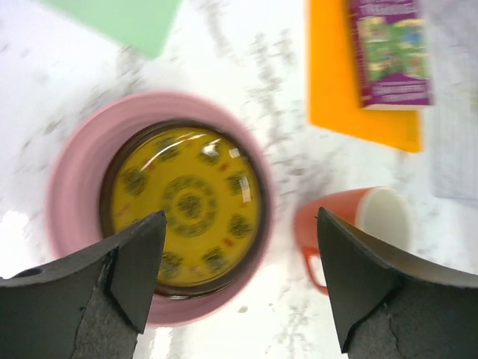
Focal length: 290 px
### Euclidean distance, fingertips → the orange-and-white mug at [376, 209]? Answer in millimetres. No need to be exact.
215

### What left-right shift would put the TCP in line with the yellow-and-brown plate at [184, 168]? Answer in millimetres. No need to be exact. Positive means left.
+51

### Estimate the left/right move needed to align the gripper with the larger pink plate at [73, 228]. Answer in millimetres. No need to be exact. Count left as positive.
+129

